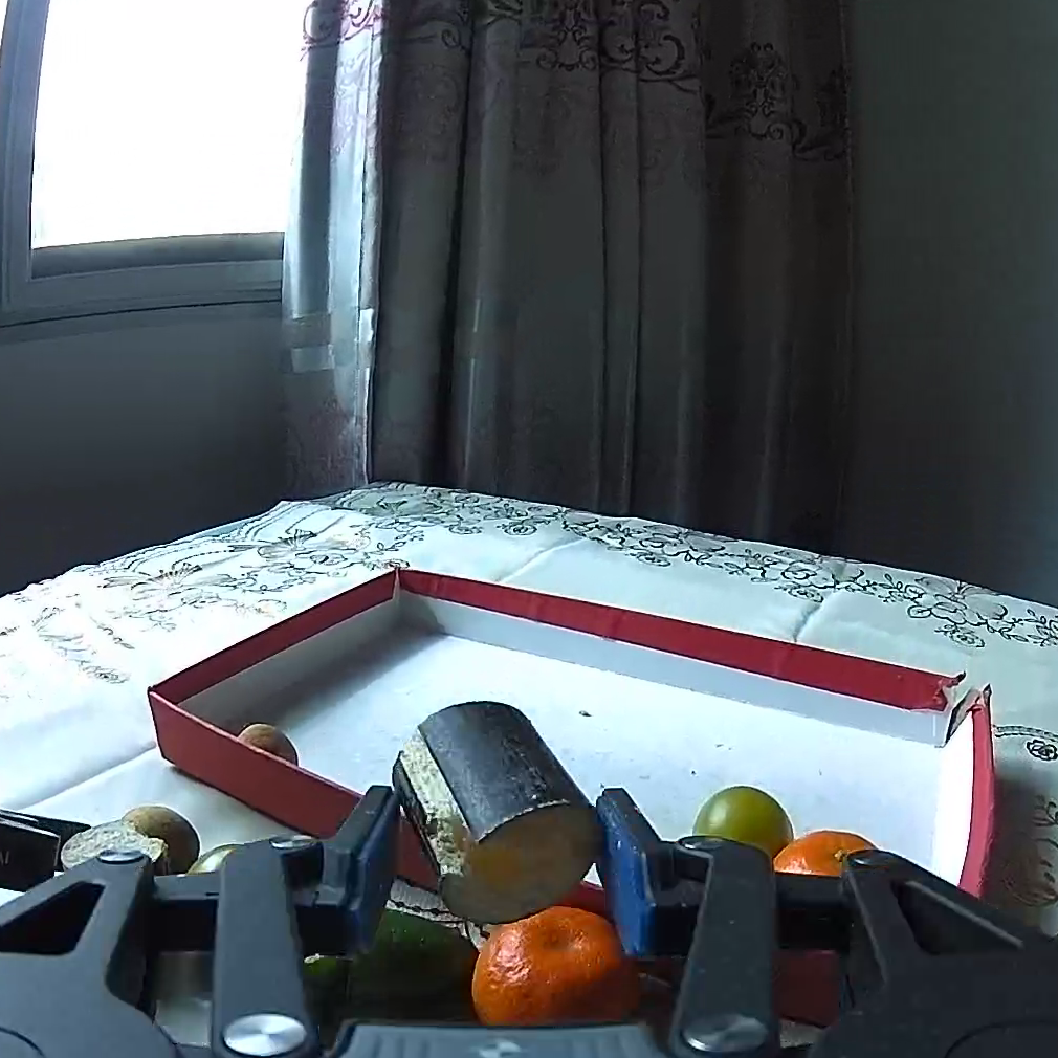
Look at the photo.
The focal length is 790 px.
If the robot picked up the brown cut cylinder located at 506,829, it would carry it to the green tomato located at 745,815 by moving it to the right in the frame.
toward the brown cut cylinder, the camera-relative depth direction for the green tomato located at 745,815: closer
